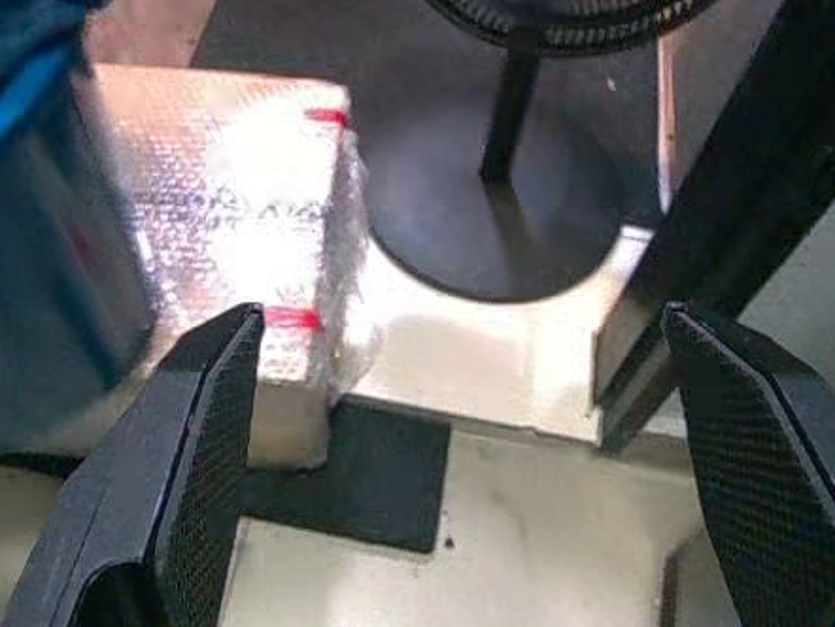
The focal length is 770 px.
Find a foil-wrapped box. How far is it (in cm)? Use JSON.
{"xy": [238, 169], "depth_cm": 65.3}
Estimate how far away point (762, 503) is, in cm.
8.4
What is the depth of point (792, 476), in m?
0.08
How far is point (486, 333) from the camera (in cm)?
79.5
